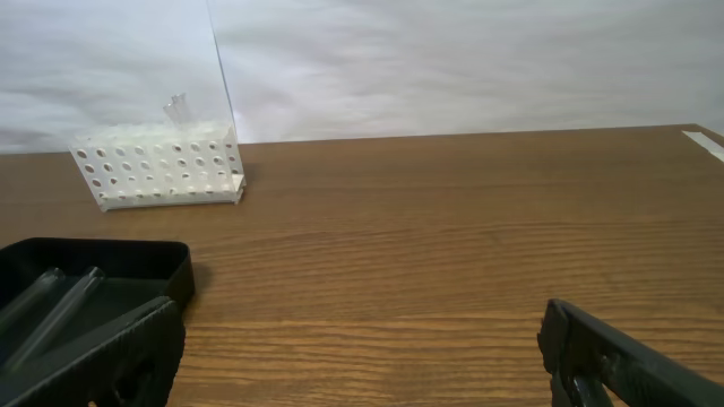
### Out of the rack near <160, 165> and the tray near <103, 249>, which is closer in?
[A] the tray
[B] the rack
A

### Find the depth of point <261, 301>.
[A] 50 cm
[B] 22 cm
[C] 33 cm
[D] 75 cm
C

### What's the depth to point <118, 93>?
[A] 85 cm
[B] 40 cm
[C] 59 cm
C

### Work out which of point <276, 273> and the tube near <177, 109> is closer to the camera.
[A] the tube near <177, 109>
[B] point <276, 273>
B

